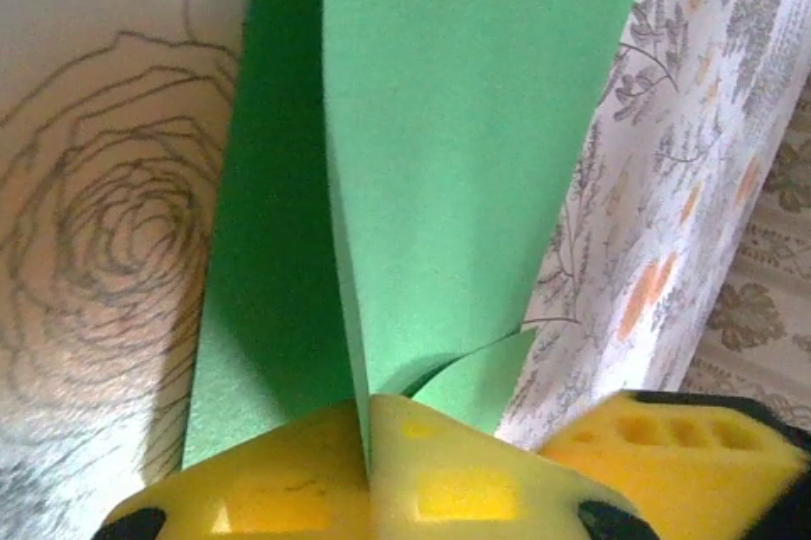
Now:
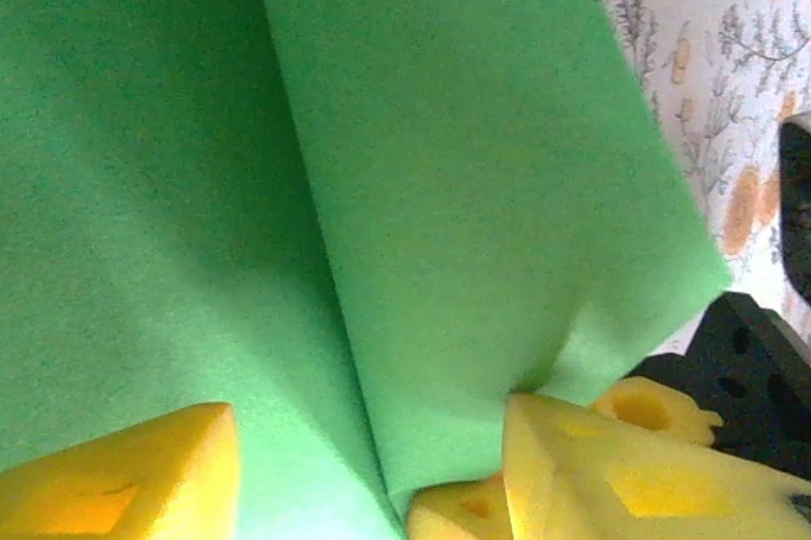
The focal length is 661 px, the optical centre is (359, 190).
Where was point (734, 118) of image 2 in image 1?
[649, 225]
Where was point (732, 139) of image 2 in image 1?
[644, 243]
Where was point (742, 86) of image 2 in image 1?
[662, 194]
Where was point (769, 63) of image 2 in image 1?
[688, 165]
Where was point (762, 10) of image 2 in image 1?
[693, 120]
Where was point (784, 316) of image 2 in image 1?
[650, 368]
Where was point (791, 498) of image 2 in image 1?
on the gripper
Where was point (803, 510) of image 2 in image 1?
on the gripper
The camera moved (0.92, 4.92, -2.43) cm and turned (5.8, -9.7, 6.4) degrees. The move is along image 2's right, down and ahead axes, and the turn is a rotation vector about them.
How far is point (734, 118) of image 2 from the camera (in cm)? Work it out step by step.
Match in image 1: (649, 225)
Lens distortion: small
With the camera's turn undone = (649, 225) rotated by (-5.8, 9.7, -6.4) degrees = (804, 257)
Shift in y = 257 − 118 = 139 px
Pixels from centre = 257 − 190 = 67 px
Depth = (focal length × move down − pixels from centre × move ahead) ÷ shift = (661 × 4.92 − 67 × (-2.43)) ÷ 139 = (3252.12 − (-162.81)) ÷ 139 = 3414.93 ÷ 139 = 24.6 cm
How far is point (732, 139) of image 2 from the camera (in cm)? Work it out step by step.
Match in image 1: (644, 243)
Lens distortion: small
With the camera's turn undone = (644, 243) rotated by (-5.8, 9.7, -6.4) degrees = (802, 277)
Shift in y = 277 − 139 = 138 px
Pixels from centre = 277 − 190 = 87 px
Depth = (focal length × move down − pixels from centre × move ahead) ÷ shift = (661 × 4.92 − 87 × (-2.43)) ÷ 138 = (3252.12 − (-211.41)) ÷ 138 = 3463.53 ÷ 138 = 25.1 cm
